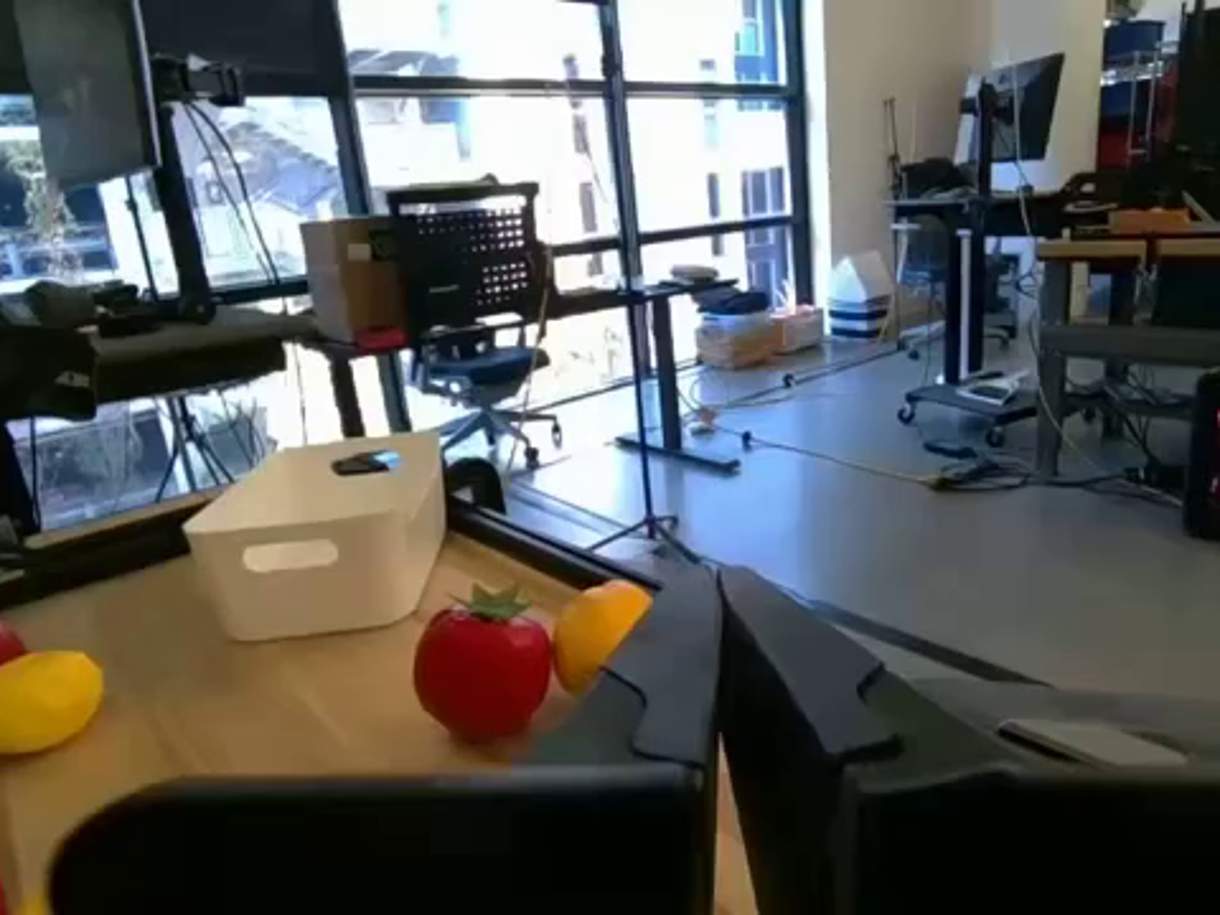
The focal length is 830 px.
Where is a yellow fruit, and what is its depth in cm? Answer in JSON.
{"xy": [26, 707], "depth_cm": 41.6}
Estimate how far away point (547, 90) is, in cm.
411.2
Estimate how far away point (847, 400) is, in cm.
440.0
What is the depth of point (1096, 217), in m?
3.040
